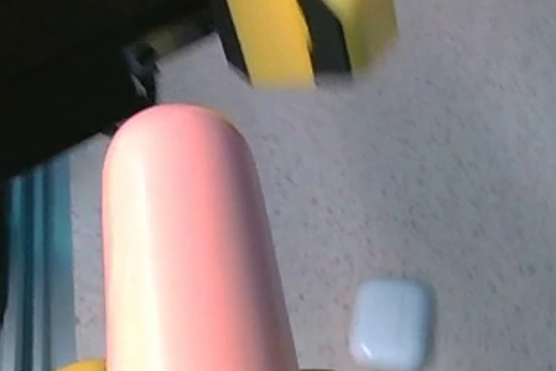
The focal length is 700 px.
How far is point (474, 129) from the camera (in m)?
0.521
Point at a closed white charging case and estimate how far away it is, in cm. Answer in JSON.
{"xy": [390, 323], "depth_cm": 42.8}
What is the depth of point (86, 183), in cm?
55.7
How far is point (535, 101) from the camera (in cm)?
52.8
